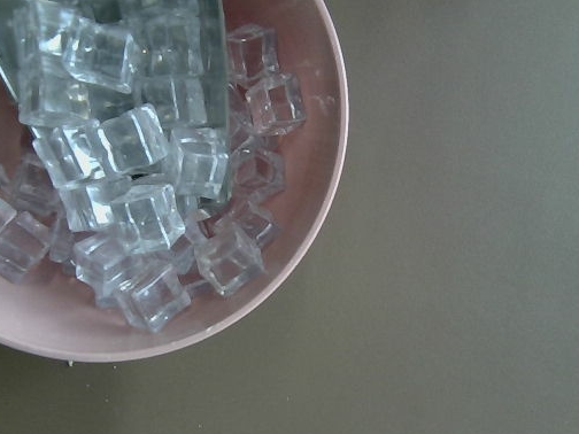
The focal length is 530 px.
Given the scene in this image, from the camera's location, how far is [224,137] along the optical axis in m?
0.222

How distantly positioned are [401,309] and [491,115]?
0.420 ft

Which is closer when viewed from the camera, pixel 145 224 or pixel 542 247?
pixel 145 224

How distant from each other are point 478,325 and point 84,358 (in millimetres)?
231

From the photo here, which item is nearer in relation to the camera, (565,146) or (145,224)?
(145,224)

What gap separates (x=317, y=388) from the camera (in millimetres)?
317

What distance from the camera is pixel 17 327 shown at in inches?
8.47

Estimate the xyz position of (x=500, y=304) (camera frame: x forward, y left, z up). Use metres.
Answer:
(0.330, -0.128, -0.054)

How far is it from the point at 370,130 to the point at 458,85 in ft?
0.196

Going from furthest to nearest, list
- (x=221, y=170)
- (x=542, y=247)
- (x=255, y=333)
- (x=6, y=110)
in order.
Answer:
(x=542, y=247) → (x=255, y=333) → (x=6, y=110) → (x=221, y=170)

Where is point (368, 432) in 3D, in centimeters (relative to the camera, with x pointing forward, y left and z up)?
(32.2, -4.8, -13.1)

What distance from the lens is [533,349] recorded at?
1.093 ft

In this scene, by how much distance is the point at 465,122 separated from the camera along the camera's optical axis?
32.5 cm

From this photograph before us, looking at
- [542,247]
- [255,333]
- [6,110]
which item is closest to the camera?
[6,110]

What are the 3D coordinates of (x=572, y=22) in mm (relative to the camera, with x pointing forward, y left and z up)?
(332, -170, 117)

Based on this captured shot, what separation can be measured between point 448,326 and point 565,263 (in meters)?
0.082

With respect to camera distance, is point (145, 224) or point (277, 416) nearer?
point (145, 224)

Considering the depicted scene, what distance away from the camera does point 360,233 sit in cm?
31.9

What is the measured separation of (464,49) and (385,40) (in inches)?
1.89

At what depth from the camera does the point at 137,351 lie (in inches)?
8.49

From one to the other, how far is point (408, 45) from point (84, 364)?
0.874 ft

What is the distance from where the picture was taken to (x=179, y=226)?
224 mm

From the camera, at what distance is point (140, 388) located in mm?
305
